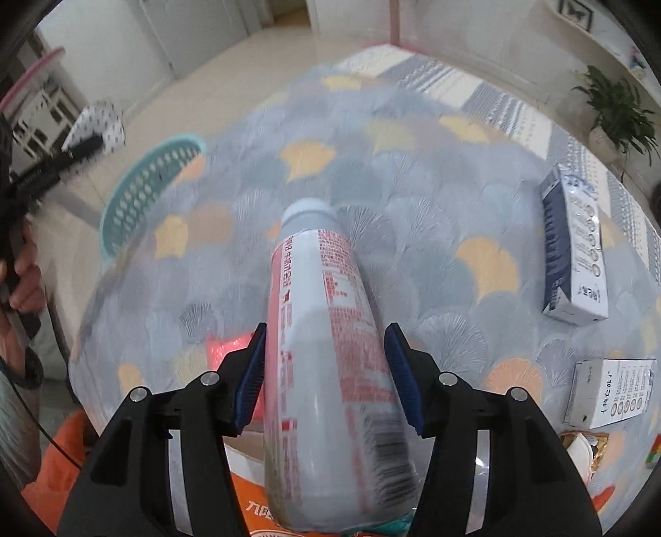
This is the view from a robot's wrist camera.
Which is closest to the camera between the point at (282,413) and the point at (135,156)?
The point at (282,413).
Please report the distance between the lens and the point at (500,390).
13.2 cm.
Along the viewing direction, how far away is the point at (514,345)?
14.1 cm.
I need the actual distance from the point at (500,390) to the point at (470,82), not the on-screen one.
38.0 cm.
